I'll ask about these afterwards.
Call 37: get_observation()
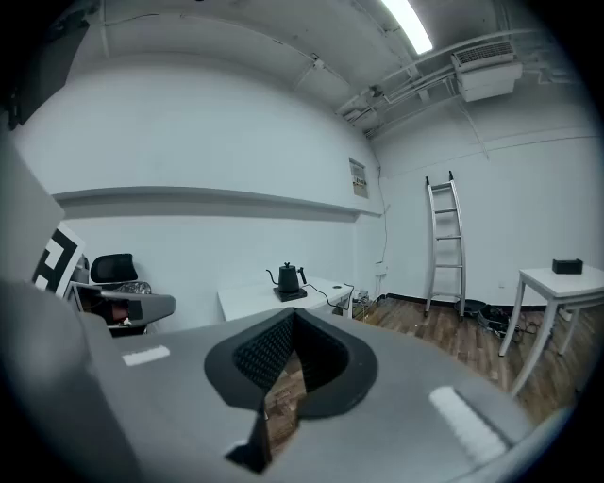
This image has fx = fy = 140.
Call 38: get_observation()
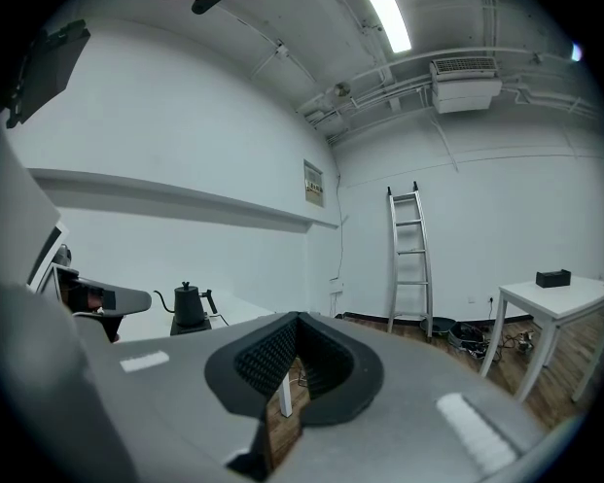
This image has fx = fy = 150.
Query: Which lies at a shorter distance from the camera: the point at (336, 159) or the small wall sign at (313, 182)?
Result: The small wall sign at (313, 182).
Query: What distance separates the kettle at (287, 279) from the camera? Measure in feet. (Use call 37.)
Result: 2.8 ft.
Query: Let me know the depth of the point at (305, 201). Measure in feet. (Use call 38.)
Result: 5.4 ft.
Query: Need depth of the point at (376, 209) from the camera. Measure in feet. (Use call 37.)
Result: 7.0 ft.
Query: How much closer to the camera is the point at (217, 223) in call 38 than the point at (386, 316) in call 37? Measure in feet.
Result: 2.0 ft.
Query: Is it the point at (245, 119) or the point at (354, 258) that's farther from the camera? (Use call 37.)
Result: The point at (354, 258).
